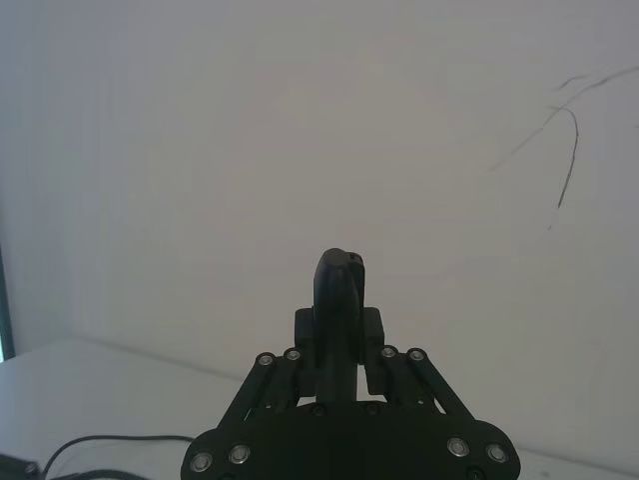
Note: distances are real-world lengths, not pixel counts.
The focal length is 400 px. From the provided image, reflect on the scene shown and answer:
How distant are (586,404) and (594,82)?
14.98 inches

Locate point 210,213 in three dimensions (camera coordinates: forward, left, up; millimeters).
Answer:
(634, 176, 41)

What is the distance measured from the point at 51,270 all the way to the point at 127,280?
0.211 metres

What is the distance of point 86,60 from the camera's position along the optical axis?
674mm

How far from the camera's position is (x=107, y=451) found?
1.668ft

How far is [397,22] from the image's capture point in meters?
0.486

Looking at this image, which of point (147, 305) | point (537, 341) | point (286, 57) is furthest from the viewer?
point (147, 305)

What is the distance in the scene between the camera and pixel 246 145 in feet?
1.935

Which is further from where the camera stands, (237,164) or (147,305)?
(147,305)

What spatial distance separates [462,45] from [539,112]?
120mm

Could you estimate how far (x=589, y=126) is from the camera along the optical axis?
1.425ft

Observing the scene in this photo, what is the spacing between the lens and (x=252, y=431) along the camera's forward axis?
0.106 metres

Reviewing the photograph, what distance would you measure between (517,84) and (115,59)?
2.023 feet

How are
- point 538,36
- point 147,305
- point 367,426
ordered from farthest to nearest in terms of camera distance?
point 147,305 > point 538,36 > point 367,426

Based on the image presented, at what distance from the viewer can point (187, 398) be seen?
2.032 feet

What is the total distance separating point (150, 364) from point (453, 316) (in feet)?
1.776

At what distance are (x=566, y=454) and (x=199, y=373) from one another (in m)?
0.562

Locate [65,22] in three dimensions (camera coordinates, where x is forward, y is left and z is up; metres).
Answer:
(0.676, 0.441, 0.376)

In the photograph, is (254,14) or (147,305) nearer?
(254,14)

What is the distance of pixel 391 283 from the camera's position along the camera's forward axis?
544 millimetres

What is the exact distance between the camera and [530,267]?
478 millimetres

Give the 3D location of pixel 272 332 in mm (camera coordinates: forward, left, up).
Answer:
(631, 76, -149)

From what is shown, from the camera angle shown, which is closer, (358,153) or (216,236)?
(358,153)
